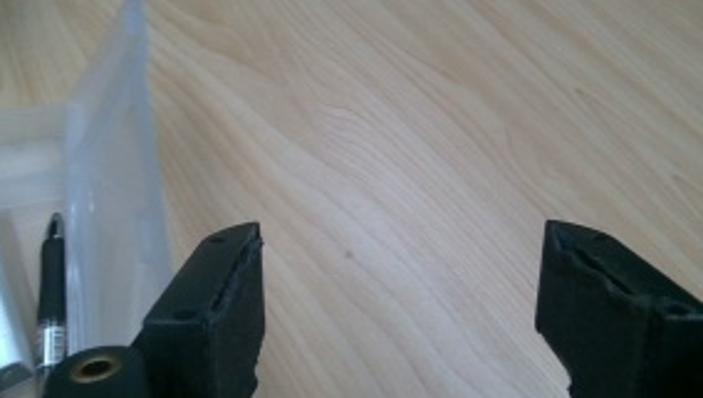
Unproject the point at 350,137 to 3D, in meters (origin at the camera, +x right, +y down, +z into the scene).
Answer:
(0.000, -0.032, 0.286)

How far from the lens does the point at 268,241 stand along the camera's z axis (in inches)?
9.69

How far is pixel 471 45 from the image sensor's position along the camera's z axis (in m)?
0.337

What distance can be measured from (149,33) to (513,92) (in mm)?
217

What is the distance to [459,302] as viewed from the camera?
0.236 meters

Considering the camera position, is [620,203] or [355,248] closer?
[355,248]

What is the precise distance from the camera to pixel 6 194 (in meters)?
0.250

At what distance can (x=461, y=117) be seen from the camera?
30.1 centimetres

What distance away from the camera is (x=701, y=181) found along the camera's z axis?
28.9cm

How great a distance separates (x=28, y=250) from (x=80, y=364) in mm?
198

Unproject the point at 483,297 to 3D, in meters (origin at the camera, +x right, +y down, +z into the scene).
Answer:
(0.059, 0.044, 0.238)

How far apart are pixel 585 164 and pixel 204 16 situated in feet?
0.784

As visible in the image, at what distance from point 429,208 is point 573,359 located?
0.175 metres

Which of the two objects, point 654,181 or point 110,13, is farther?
point 110,13

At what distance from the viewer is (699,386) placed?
2.83 inches

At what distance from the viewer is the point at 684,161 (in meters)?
0.296
